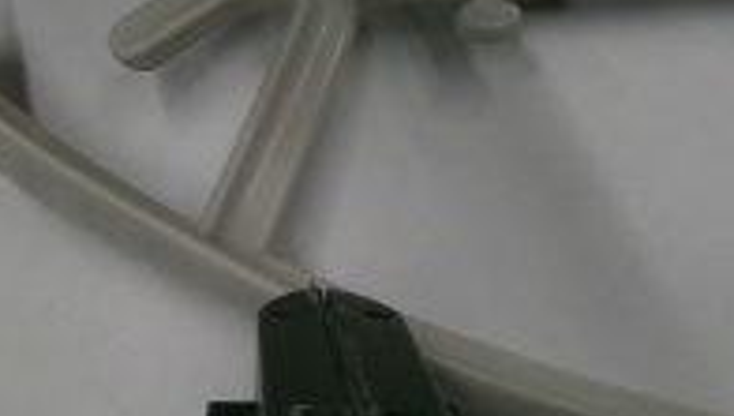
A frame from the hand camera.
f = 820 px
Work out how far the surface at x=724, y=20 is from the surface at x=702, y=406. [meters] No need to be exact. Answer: 0.07
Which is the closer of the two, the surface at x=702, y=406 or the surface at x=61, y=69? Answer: surface at x=702, y=406
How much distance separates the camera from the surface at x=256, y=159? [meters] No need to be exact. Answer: 0.13
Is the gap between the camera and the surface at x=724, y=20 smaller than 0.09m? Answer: nope
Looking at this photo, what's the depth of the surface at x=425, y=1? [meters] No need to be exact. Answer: 0.15
